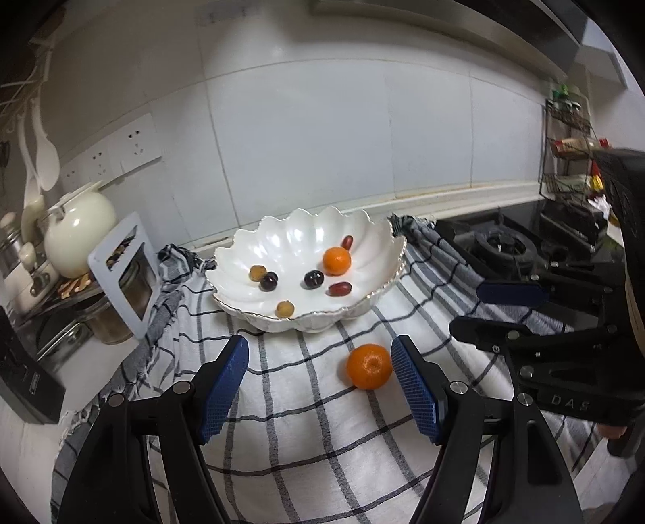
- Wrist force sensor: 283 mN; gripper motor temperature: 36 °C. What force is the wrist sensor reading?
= The wrist force sensor is reading 283 mN.
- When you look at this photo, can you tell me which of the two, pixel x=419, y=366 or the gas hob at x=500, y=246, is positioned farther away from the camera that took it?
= gas hob at x=500, y=246
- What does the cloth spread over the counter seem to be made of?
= Woven fabric
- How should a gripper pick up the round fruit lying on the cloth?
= Gently, without squeezing hard
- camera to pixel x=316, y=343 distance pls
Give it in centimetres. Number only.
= 28.7
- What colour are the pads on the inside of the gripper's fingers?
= The pads on the gripper's fingers are blue.
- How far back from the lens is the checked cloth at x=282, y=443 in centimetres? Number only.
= 19.0
